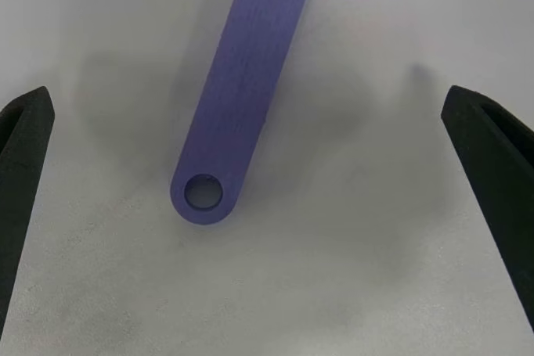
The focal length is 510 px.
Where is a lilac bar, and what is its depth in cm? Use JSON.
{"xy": [250, 65], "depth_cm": 13.6}
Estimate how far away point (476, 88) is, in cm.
14.3
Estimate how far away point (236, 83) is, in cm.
13.5
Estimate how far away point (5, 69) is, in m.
0.140
